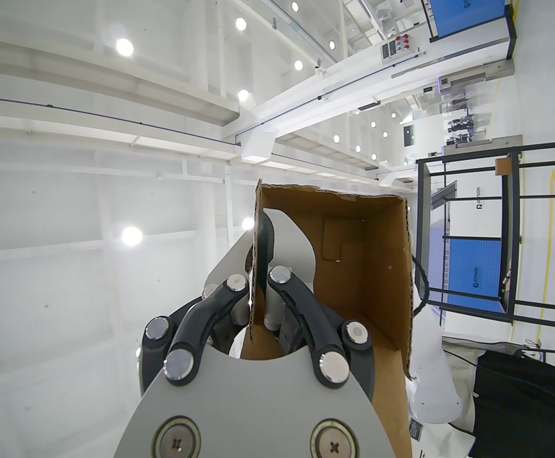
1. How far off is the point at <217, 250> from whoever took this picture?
The point at <217, 250> sits about 533.6cm away.
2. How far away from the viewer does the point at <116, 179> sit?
401.0cm from the camera.
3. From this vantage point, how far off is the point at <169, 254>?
It's 467.8cm away.
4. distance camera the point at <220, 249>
540.3cm, roughly.
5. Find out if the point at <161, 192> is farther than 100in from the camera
yes
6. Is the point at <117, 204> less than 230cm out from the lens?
no
